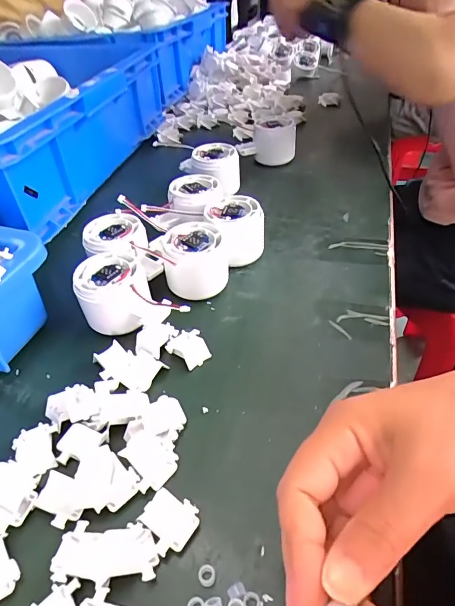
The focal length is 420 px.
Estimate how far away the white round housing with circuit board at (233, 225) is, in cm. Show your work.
Edges: (234, 195), (234, 268)
Physical size ~ 7.3 cm
Size in pixels = 268 - 195 = 73 px
Distance = focal length * physical size / size in pixels = 420 * 7.3 / 73 = 42.0 cm
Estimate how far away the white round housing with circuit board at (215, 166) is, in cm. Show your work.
Edges: (224, 142), (224, 193)
Physical size ~ 6.3 cm
Size in pixels = 193 - 142 = 51 px
Distance = focal length * physical size / size in pixels = 420 * 6.3 / 51 = 51.9 cm
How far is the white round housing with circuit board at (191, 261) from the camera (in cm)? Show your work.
Edges: (195, 221), (195, 301)
Physical size ~ 7.3 cm
Size in pixels = 301 - 221 = 80 px
Distance = focal length * physical size / size in pixels = 420 * 7.3 / 80 = 38.3 cm
